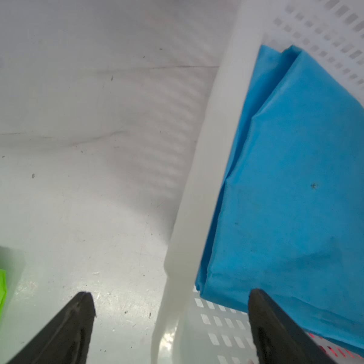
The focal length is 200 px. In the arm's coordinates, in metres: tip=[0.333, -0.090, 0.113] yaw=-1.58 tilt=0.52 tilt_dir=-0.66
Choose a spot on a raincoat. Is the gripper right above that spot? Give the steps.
Raincoat: pixel (305, 189)
Where the gripper would land: (161, 297)
Gap right in the picture ≈ 0.169 m
Gap up in the picture ≈ 0.037 m
Picture right, in the arm's axes = (cos(yaw), sin(yaw)) = (cos(-1.58), sin(-1.58)) = (-0.009, -1.000)
Picture up, in the arm's axes = (-sin(yaw), cos(yaw)) = (1.000, -0.009)
Move = gap right · picture right + gap up · picture up = 0.169 · (-0.009, -1.000) + 0.037 · (1.000, -0.009) = (0.035, -0.169) m
New position = tip + move = (0.333, -0.090) + (0.035, -0.169) = (0.368, -0.259) m
Length of the move = √(0.035² + (-0.169)²) = 0.173 m
Lined up (within 0.02 m)? 0.173 ≥ 0.02, so no
